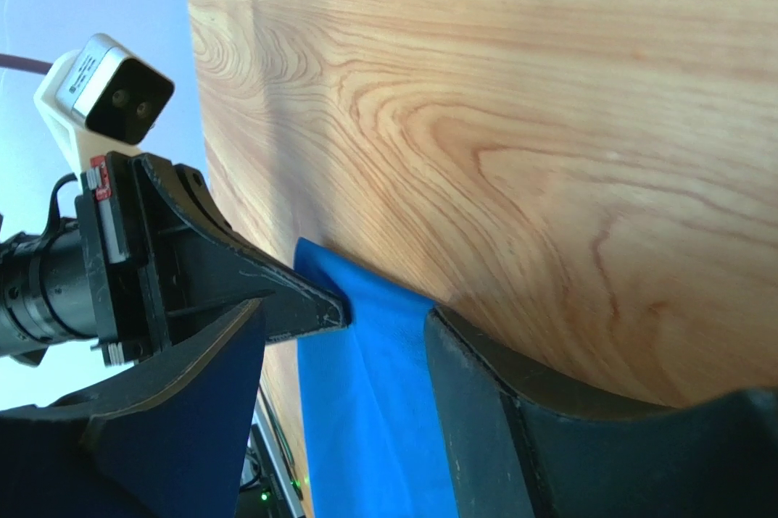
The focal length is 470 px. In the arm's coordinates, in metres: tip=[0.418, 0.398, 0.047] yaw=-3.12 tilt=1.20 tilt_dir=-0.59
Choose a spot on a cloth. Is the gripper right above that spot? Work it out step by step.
Cloth: pixel (376, 450)
Going straight down, the gripper lands at: (419, 297)
Offset right in the image: about -0.030 m
Offset up in the image: about -0.088 m
Image right, in the arm's axes = (cos(yaw), sin(yaw)) = (cos(-3.12), sin(-3.12)) = (-1.000, -0.022)
Image up, in the arm's axes = (-sin(yaw), cos(yaw)) = (0.022, -1.000)
Move = offset right * image right + offset up * image up = -0.030 * (-1.000, -0.022) + (-0.088) * (0.022, -1.000) = (0.028, 0.089) m
Target = tip + move = (0.418, 0.398) + (0.028, 0.089) = (0.446, 0.487) m
Distance to move = sqrt(0.028^2 + 0.089^2) = 0.093 m
Lined up (within 0.02 m)? 0.093 >= 0.02, so no
